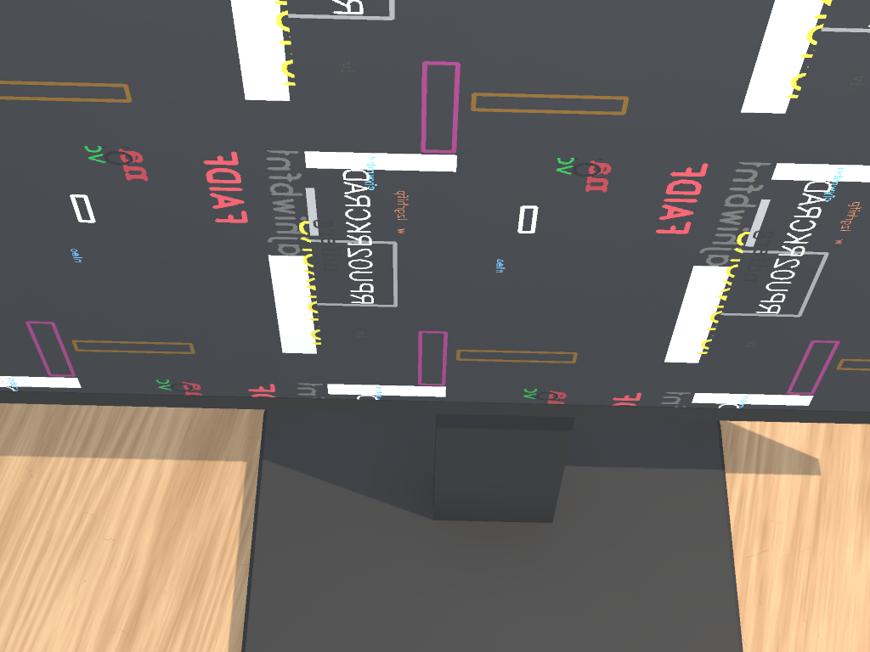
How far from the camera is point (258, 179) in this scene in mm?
418

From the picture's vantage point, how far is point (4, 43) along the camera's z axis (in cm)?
37.0

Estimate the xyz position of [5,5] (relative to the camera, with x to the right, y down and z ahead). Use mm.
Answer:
(-109, -81, 359)

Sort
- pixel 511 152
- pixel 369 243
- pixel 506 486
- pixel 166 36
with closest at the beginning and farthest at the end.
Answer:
pixel 166 36
pixel 511 152
pixel 369 243
pixel 506 486

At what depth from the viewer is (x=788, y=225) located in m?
0.433

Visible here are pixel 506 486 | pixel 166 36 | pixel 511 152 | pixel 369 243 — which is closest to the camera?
pixel 166 36

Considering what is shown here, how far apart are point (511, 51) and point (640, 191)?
7.2cm

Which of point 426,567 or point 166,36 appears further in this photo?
point 426,567

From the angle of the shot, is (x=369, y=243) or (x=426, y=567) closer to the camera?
(x=369, y=243)

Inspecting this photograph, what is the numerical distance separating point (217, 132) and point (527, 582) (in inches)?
12.10

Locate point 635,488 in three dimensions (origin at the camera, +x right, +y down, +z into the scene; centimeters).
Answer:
(9.4, 7.6, 65.9)

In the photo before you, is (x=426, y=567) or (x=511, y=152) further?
(x=426, y=567)

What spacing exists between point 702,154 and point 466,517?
285 mm

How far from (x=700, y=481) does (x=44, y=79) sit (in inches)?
15.28

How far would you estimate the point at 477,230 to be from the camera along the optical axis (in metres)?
0.438

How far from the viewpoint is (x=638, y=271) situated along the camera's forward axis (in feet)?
1.494

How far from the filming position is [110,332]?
0.494 metres

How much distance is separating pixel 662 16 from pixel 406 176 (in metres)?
0.094

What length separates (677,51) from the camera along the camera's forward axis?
14.50 inches

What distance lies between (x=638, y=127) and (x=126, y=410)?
37.2cm

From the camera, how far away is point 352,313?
48.0 cm

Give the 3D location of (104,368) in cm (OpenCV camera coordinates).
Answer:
(-12.0, 1.6, 51.5)

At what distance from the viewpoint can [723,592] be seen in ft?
2.077
